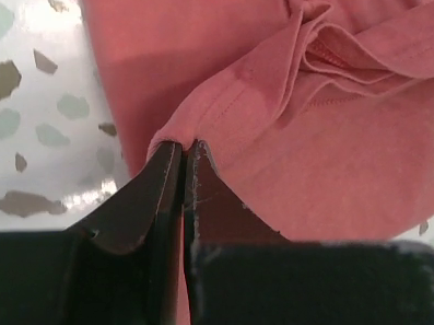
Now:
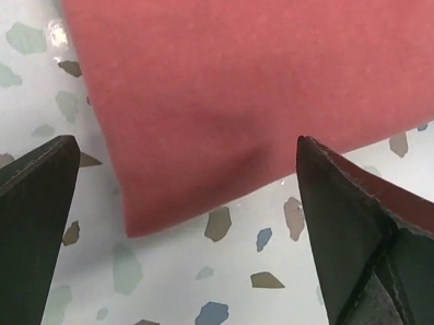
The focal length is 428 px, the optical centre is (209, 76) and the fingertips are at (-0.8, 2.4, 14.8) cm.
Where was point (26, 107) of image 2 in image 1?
[73, 163]
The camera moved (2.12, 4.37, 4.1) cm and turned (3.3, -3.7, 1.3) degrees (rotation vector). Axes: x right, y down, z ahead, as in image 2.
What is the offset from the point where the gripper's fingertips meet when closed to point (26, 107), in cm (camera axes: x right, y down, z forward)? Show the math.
Match in image 1: (73, 163)
Lens distortion: small
With the camera's turn undone = (73, 163) rotated by (-3.3, 3.7, -1.3) degrees = (104, 190)
Disparity in y = 190 − 107 = 83 px
Pixels from centre = 190 − 76 = 114 px
Depth = (focal length × move down − pixels from centre × move ahead) ÷ disparity = (428 × 4.37 − 114 × 4.1) ÷ 83 = (1870.36 − 467.4) ÷ 83 = 1402.96 ÷ 83 = 16.9 cm
Right of the camera = (x − centre x) × depth ÷ focal length = (26 − 209) × 16.9 ÷ 428 = -7.2 cm
Down from the camera = (y − centre y) × depth ÷ focal length = (107 − 76) × 16.9 ÷ 428 = 1.2 cm
Offset = (right, down, depth) − fingertips = (-7.2, 1.2, 16.9) − (-0.8, 2.4, 14.8) = (-6.4, -1.2, 2.1) cm
Between the fingers? no
